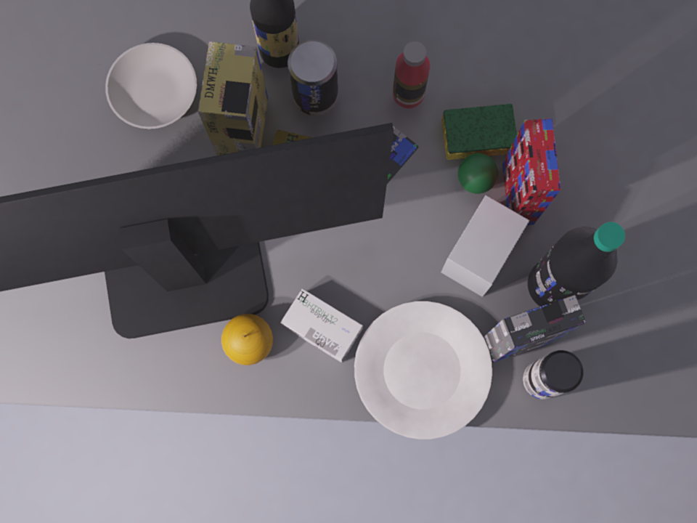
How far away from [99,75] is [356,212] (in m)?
0.47

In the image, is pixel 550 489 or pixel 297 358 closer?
pixel 297 358

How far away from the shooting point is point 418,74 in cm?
129.3

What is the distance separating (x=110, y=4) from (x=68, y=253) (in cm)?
47.5

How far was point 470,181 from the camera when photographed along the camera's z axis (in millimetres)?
1331

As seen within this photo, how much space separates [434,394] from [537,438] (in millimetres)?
926

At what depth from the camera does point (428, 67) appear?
1.30 meters

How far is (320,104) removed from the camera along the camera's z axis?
4.452 feet

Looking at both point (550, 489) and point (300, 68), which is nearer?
point (300, 68)

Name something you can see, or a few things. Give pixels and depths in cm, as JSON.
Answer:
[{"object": "bottle", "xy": [411, 75], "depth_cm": 129.5}, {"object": "box", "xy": [534, 328], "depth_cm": 115.2}]

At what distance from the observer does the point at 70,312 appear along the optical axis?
1343 millimetres

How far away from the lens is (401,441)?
85.03 inches

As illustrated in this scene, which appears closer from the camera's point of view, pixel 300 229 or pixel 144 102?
pixel 300 229

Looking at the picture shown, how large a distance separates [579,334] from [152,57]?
0.73 meters

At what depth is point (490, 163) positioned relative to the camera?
1332mm

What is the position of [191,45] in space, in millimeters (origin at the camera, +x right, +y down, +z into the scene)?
(-233, -320, 1424)

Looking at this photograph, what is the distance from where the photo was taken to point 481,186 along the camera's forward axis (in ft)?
4.37

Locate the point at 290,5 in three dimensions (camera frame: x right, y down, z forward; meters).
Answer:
(-0.077, -0.340, 1.276)
